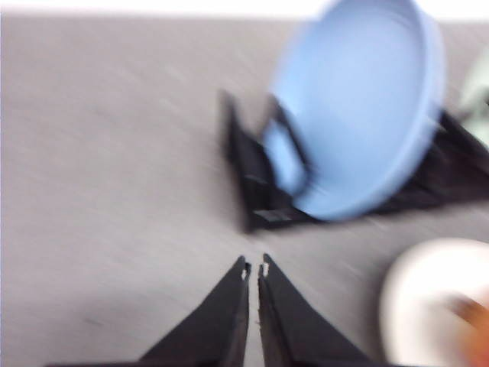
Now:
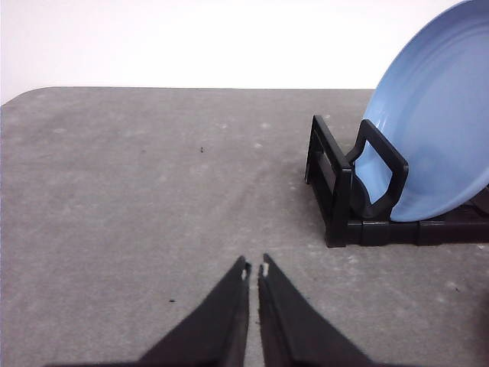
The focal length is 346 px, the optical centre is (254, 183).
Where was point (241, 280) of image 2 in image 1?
on the gripper
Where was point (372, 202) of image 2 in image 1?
[282, 186]
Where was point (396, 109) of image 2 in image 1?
[307, 78]
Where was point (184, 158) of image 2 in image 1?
[80, 127]
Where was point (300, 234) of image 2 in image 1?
[214, 222]
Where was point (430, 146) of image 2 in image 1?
[335, 129]
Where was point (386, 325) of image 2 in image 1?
hidden
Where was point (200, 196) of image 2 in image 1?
[104, 182]
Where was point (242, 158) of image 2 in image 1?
[149, 123]
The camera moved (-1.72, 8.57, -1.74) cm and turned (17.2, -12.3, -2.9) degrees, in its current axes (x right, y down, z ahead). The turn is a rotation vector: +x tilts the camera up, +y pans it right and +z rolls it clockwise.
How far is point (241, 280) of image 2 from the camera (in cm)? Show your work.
Match in image 1: it moves with the camera, so can't triangulate
Depth by eye ~ 10.4 cm
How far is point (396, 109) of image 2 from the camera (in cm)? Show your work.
Match in image 1: (307, 78)
Lens distortion: small
Without the rotation = (307, 78) rotated by (-17.2, 12.3, 2.9) degrees = (386, 187)
Shift in y = 187 - 109 = 78 px
Pixels from centre = 187 - 183 = 4 px
Depth = (focal length * move down - pixels from centre * move ahead) / shift = (346 * 8.57 - 4 * (-1.74)) / 78 = (2965.22 - (-6.96)) / 78 = 2972.18 / 78 = 38.1 cm
